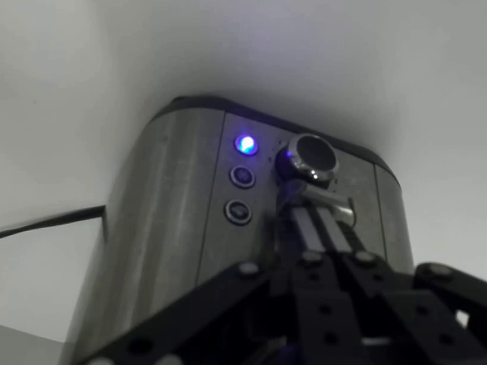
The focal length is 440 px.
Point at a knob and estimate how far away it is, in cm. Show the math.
Location: (316, 155)
Edges: (277, 154), (338, 165)
Apparent size = sqrt((338 - 277)^2 + (165 - 154)^2) = 62 px
Physical size: about 2.7 cm
Depth = focal length * physical size / apparent size = 440 * 2.7 / 62 = 19.2 cm
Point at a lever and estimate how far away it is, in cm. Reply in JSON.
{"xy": [324, 200], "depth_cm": 17.7}
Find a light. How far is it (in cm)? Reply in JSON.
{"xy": [247, 144], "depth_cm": 20.2}
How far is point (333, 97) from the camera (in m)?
0.229
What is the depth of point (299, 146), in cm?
19.3
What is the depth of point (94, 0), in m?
0.204
